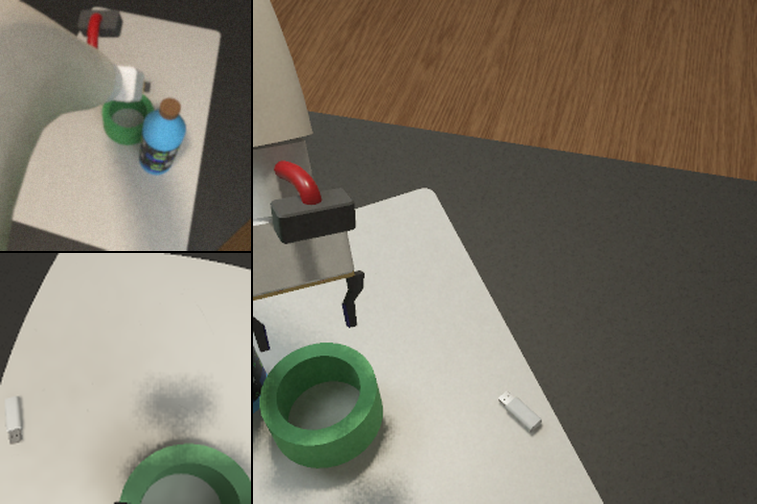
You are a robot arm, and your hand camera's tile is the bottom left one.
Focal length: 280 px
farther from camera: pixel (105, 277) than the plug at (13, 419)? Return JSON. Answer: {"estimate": true}
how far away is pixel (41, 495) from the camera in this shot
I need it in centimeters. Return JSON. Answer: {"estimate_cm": 23}
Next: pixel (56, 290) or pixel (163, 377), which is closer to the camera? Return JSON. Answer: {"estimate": "pixel (163, 377)"}
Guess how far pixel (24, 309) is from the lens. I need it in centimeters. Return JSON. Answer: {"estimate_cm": 34}
